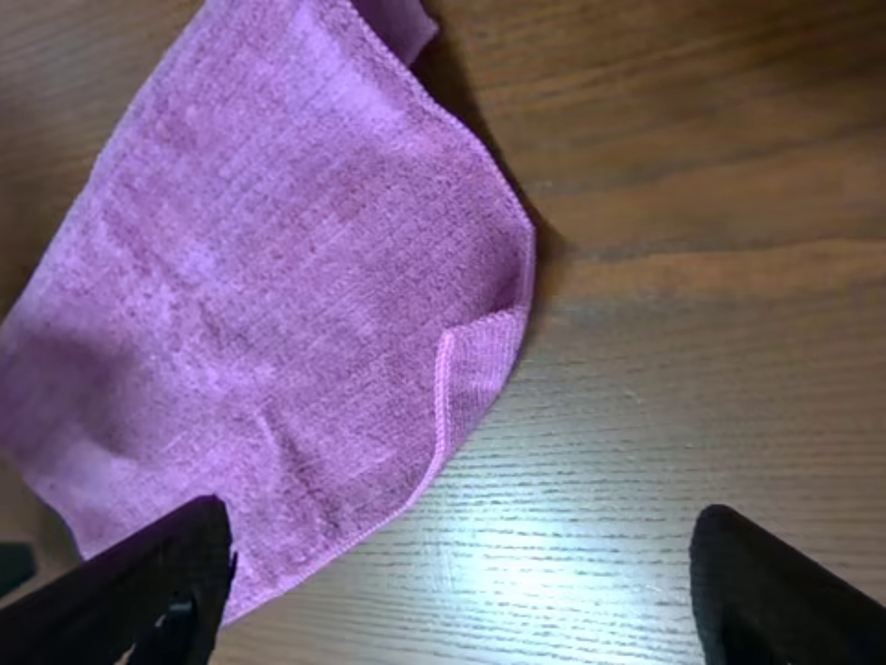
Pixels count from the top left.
To line up with the cloth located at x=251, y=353, the gripper must shift left.
Measured along the approach axis, the fingertips are short of the cloth by 17 cm.
